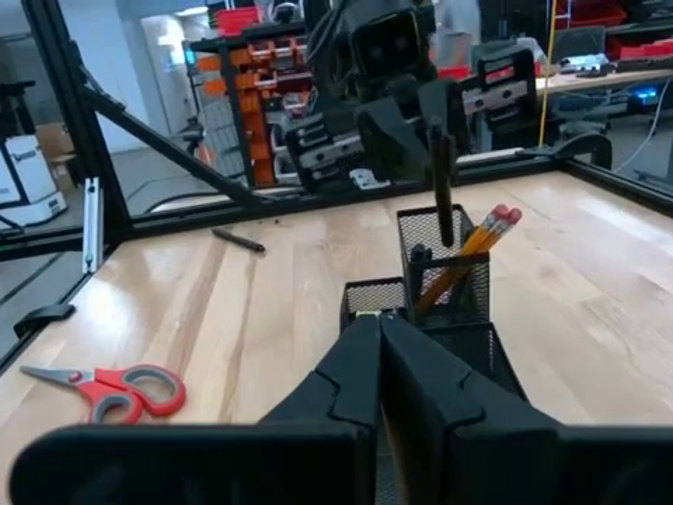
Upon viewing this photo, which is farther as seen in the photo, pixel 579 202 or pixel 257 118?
pixel 257 118

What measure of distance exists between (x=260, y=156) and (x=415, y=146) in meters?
2.070

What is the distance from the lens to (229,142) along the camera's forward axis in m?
2.316

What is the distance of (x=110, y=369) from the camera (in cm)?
40.0

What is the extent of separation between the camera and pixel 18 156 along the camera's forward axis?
3387 millimetres

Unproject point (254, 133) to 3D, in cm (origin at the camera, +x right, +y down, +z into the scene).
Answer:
(-40.5, -58.4, 223.1)

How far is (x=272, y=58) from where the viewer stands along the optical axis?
2.047 m

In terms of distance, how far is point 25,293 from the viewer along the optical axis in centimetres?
247.7

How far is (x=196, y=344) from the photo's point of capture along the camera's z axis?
418 millimetres

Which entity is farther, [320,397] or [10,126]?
[10,126]

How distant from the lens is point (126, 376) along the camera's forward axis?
370 mm

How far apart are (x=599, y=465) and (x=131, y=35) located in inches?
199.72

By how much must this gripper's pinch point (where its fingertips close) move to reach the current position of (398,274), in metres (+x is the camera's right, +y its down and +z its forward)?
(0.057, 0.005, 0.377)

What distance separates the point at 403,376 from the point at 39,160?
417.4 centimetres

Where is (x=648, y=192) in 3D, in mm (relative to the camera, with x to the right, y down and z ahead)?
(381, -73, 554)

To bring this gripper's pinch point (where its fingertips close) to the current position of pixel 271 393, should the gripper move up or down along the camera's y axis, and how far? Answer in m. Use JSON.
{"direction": "down", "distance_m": 0.088}

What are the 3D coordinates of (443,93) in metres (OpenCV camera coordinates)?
(0.071, -0.106, 0.302)

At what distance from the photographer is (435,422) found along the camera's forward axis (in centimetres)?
6.2

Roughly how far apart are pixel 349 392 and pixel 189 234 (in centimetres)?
66.6

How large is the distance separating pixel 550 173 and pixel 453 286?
51.7 centimetres

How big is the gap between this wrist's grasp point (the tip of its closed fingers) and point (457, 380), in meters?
0.041

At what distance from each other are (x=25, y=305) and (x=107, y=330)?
7.691ft

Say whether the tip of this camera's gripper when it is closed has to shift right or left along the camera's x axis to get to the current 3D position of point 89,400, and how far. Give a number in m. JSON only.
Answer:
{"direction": "left", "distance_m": 0.207}

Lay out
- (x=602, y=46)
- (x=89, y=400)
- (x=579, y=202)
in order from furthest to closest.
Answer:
(x=602, y=46) → (x=579, y=202) → (x=89, y=400)

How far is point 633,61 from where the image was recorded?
2223mm

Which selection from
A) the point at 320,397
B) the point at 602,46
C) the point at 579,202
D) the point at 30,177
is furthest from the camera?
the point at 30,177

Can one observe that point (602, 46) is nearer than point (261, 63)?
No
